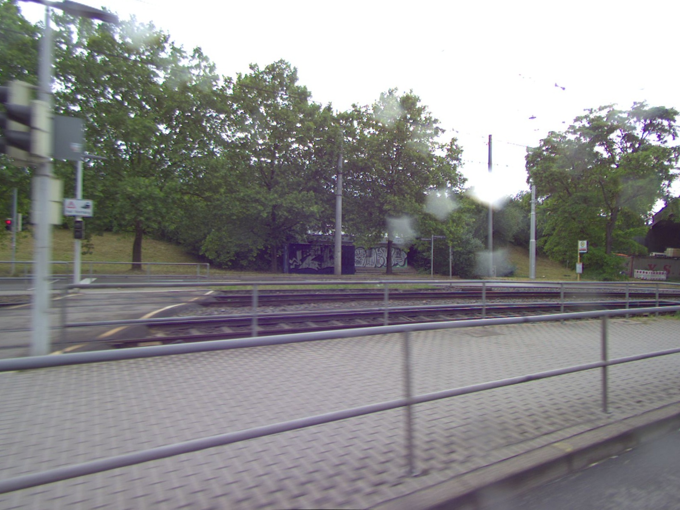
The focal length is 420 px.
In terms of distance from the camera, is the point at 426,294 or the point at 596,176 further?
the point at 596,176

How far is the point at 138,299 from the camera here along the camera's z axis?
35.9 ft

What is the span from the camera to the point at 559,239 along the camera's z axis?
4166 cm

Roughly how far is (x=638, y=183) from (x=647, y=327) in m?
32.9

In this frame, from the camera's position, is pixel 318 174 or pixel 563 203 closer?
pixel 318 174

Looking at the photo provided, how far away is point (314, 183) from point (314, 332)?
71.1 feet

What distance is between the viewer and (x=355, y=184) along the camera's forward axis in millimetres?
31162

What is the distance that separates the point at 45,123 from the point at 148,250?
127 feet

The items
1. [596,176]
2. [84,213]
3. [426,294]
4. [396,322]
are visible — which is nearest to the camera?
[396,322]

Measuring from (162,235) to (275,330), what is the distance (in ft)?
134

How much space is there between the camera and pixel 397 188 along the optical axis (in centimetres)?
3084

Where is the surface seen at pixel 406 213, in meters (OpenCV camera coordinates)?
(4.83, -2.88, 30.72)

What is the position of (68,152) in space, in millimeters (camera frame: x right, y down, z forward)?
(-3225, -1167, 4859)

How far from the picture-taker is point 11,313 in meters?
8.08

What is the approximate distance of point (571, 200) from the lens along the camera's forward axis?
39.1 m

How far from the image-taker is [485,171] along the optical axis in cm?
3455

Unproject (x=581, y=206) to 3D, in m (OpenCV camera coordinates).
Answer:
(21.84, -4.19, 38.72)

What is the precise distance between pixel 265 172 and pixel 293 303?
24495mm

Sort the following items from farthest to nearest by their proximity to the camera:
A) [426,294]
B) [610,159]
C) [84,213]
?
[610,159] → [426,294] → [84,213]

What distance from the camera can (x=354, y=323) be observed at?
855cm

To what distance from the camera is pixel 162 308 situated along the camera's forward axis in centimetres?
919

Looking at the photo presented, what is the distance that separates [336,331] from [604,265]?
40.5 meters

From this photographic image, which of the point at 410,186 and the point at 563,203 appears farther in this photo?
the point at 563,203
